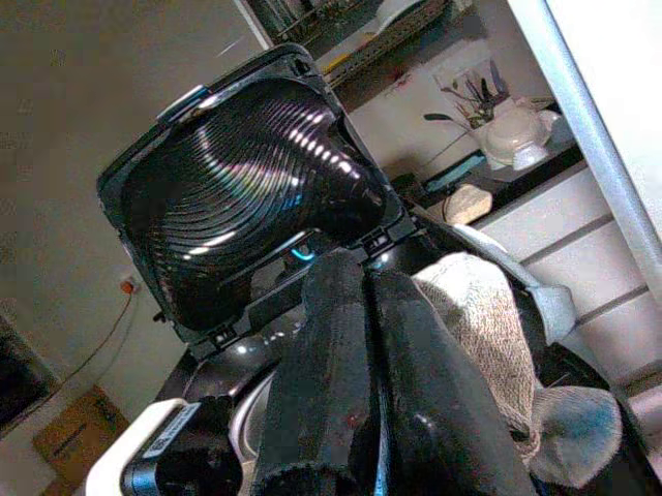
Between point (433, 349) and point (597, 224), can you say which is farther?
point (597, 224)

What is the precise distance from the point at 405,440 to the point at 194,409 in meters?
0.13

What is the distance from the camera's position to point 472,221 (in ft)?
3.00

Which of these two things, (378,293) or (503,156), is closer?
(378,293)

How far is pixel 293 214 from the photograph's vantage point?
0.69 m

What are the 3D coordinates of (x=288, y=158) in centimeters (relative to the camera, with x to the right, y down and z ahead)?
(-6.3, -13.4, 67.0)

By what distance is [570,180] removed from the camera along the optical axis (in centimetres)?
83.4

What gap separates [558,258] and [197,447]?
0.91m

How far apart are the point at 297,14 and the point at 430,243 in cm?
97.3

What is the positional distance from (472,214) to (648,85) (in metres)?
0.70

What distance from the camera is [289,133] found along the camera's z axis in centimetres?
66.1

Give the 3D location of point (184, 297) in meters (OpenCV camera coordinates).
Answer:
(-0.254, 0.098, 0.744)

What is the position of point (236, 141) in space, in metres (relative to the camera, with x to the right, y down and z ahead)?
(-0.146, -0.162, 0.669)

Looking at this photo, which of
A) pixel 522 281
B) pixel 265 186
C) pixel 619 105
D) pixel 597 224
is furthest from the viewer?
pixel 597 224

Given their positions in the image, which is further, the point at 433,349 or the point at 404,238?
the point at 404,238

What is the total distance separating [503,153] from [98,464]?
1022 millimetres

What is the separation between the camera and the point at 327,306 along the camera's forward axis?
0.249ft

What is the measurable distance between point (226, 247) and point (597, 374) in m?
0.54

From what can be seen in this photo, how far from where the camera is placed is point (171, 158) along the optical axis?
2.265 feet

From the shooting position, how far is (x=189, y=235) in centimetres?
71.8

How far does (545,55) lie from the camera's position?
0.883 feet

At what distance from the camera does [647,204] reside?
0.850 ft

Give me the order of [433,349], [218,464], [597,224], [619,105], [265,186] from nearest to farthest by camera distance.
[433,349] < [218,464] < [619,105] < [265,186] < [597,224]
